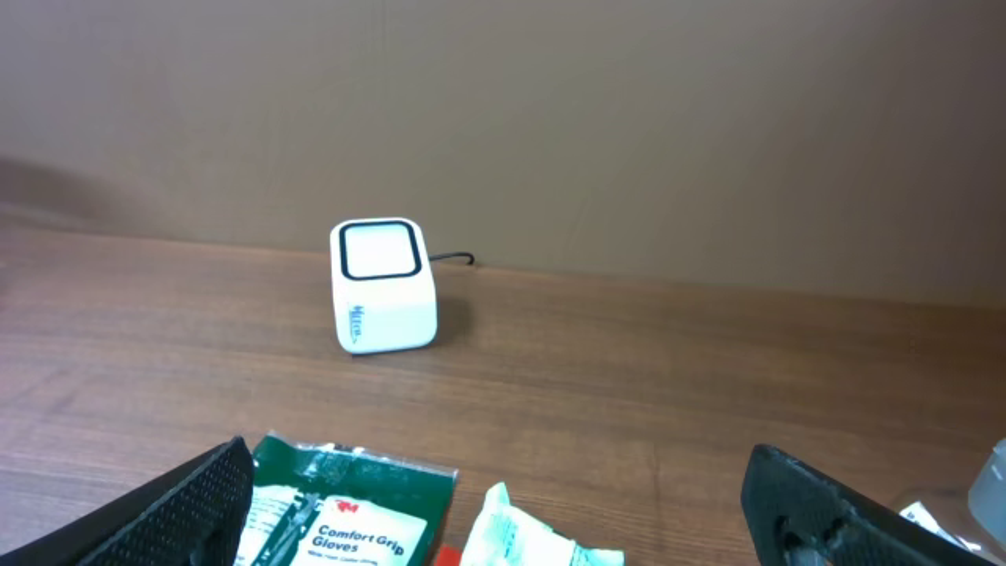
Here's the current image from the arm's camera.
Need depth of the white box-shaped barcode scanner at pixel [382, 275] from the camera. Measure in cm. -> 45.4 cm
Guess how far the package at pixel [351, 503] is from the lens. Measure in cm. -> 29.7 cm
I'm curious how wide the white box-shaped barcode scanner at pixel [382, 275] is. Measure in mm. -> 85 mm
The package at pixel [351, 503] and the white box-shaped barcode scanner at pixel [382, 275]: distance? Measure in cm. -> 20.8 cm
